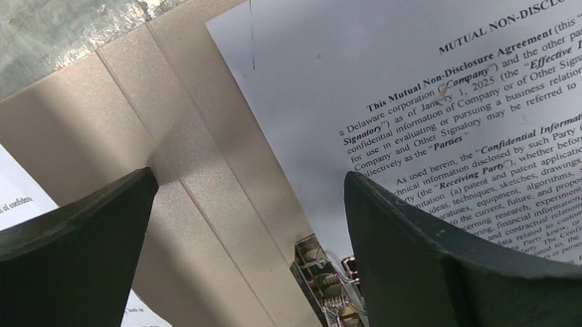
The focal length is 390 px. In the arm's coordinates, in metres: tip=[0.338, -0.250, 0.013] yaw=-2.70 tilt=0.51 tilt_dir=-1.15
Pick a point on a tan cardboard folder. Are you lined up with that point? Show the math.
Tan cardboard folder: at (156, 101)
Going straight down, the gripper lands at: (246, 175)
Gap right in the image: about -0.032 m
Gap up in the image: about 0.030 m
Image right, in the arm's axes = (cos(yaw), sin(yaw)) = (cos(-2.70), sin(-2.70)) = (-0.904, -0.427)
Image up, in the arm's axes = (-sin(yaw), cos(yaw)) = (0.427, -0.904)
Move = gap right * image right + gap up * image up = -0.032 * (-0.904, -0.427) + 0.030 * (0.427, -0.904) = (0.042, -0.013) m
New position = tip + move = (0.338, -0.250) + (0.042, -0.013) = (0.380, -0.263) m
Length of the move = sqrt(0.042^2 + (-0.013)^2) = 0.044 m
Lined up (within 0.02 m)? 0.044 >= 0.02, so no
